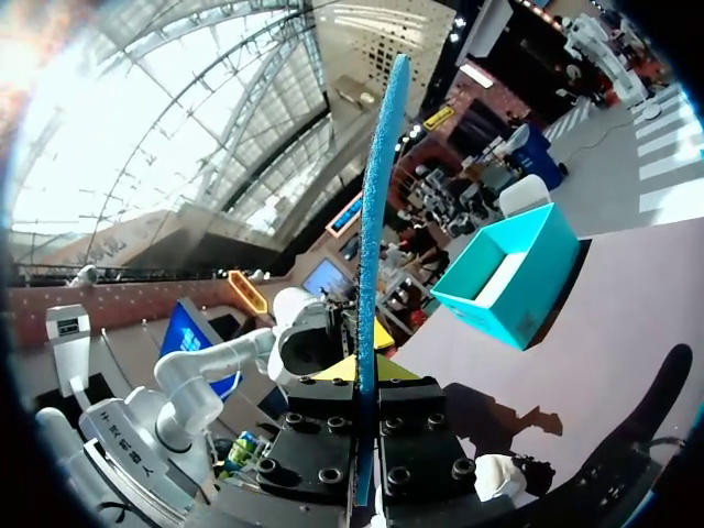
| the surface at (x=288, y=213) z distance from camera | 6.68 metres |
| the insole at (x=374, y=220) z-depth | 0.07 metres |
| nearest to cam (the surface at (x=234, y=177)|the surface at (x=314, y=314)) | the surface at (x=314, y=314) |
